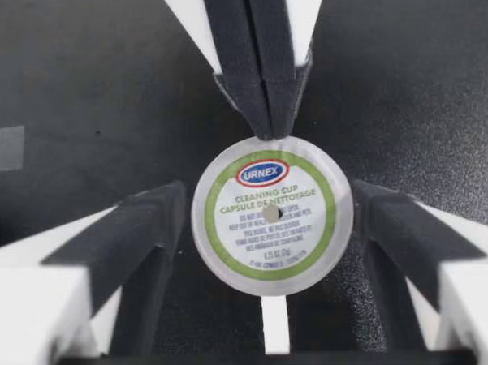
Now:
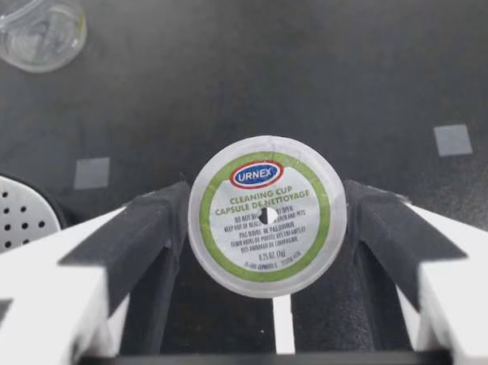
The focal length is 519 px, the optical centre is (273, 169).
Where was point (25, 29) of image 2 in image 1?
out of view
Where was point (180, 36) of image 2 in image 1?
out of view
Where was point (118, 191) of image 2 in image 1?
[38, 174]
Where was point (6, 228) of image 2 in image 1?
out of view
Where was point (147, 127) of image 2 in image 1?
[77, 79]
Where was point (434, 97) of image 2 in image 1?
out of view
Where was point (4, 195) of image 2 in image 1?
out of view
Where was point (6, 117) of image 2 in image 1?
out of view
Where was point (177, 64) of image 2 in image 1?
out of view
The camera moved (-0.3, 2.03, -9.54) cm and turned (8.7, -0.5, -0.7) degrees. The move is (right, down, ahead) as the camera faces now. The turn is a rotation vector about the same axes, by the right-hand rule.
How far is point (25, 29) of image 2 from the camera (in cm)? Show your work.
In image 1: out of view, so can't triangulate
Depth: about 28.3 cm
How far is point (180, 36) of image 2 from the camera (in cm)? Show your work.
In image 1: out of view, so can't triangulate
Depth: about 33.5 cm
